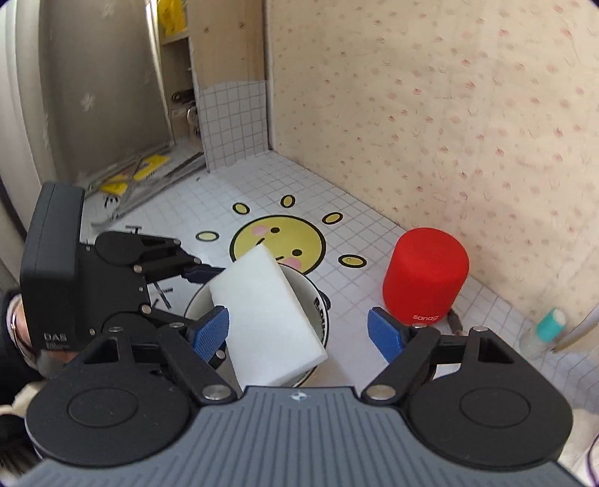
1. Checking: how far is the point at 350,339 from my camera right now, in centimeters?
about 25.6 centimeters
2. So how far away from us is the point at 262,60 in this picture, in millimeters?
about 411 millimeters
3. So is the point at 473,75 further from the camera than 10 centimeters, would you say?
yes
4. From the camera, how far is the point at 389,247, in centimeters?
about 34.9 centimeters
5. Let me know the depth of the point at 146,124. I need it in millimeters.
about 521 millimeters
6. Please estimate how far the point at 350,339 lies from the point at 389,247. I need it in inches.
about 5.7 inches
